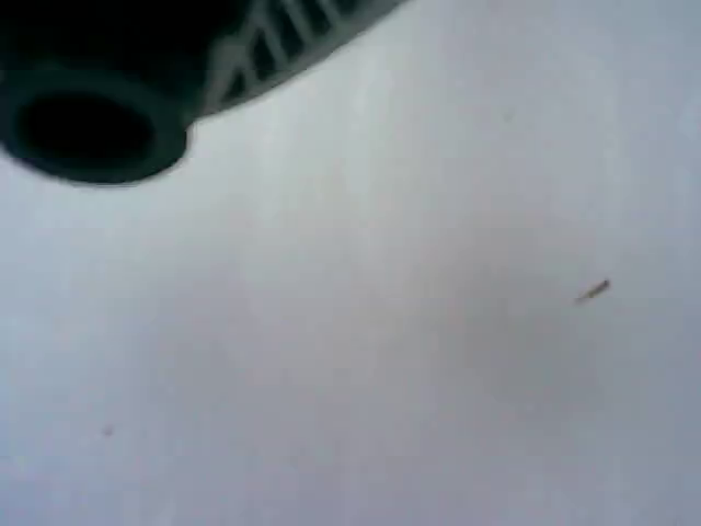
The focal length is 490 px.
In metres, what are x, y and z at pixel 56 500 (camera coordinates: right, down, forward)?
(-0.133, 0.103, 0.214)

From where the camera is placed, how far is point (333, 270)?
0.200 meters

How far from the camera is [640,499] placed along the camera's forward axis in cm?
20.1

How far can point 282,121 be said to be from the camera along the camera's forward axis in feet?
0.642

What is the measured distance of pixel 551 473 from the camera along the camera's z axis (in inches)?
7.94

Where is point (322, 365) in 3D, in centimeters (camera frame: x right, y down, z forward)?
(-1.6, 4.2, 20.3)

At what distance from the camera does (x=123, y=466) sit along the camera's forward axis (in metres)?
0.212

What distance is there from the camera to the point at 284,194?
198mm

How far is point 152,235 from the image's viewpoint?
203mm

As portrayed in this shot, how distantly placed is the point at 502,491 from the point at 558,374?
5.4 cm

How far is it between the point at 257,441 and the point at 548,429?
0.119 metres

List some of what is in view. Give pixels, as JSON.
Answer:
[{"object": "black tubular sleeve", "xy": [93, 130]}]

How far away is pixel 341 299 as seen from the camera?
0.201 m

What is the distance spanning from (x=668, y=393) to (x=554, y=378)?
0.148ft
